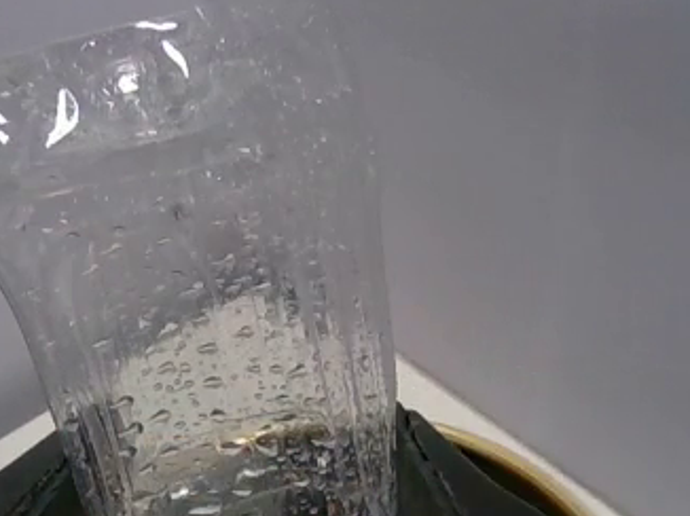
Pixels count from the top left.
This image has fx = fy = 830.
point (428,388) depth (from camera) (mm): 751
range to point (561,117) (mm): 512
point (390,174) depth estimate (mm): 662
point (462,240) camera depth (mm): 630
